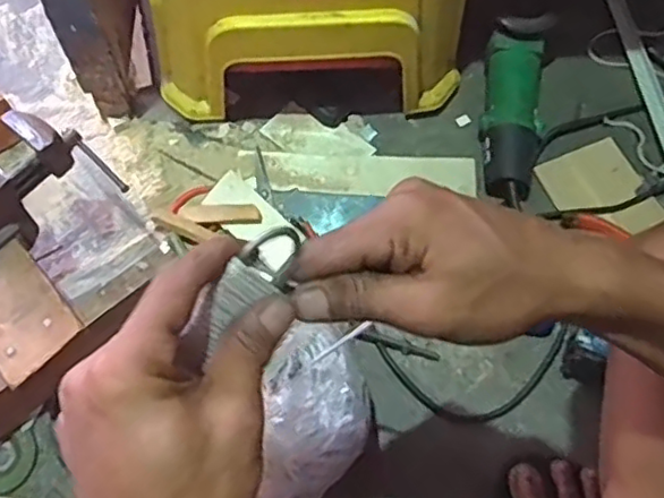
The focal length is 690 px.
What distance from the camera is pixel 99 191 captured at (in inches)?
31.97

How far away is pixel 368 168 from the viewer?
804 mm

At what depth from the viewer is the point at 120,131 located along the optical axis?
0.83 meters

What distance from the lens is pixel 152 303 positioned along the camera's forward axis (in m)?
0.28

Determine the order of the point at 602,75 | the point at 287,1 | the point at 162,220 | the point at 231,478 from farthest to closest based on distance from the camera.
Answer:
the point at 602,75 > the point at 162,220 > the point at 287,1 > the point at 231,478

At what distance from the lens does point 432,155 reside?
2.749ft

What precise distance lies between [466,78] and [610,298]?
65.4cm

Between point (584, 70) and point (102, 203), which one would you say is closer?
point (102, 203)

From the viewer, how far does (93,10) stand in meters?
0.67

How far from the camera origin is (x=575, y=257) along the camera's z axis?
31.9cm

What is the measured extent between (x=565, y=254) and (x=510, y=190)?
19.21 inches

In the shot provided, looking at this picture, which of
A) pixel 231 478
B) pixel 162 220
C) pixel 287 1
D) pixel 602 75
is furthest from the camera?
pixel 602 75

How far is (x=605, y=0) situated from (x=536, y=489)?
2.055 ft

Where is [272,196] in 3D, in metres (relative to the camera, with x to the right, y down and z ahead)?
(-0.070, -0.063, 0.807)

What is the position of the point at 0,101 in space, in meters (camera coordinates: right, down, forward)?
(-0.379, -0.168, 0.755)

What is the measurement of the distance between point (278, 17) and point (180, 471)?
545 millimetres

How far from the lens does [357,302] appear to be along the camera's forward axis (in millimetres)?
326

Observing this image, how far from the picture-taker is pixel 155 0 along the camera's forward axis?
736 millimetres

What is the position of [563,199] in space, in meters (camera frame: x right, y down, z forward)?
(0.270, -0.060, 0.833)

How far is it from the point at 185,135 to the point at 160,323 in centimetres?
58.7

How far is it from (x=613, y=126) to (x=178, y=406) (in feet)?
2.44

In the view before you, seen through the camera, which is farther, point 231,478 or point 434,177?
point 434,177
